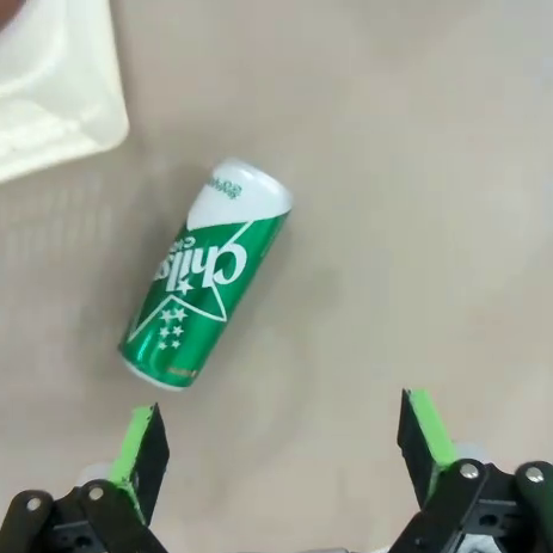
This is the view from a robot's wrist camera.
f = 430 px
What would you say the width of the can @ 238,214 is? Roughly is fine. Approximately 2 in
Say the depth of the can @ 238,214. Roughly is fine. Approximately 9 in
Guess the length of the can @ 238,214. Roughly is fine. Approximately 5 in
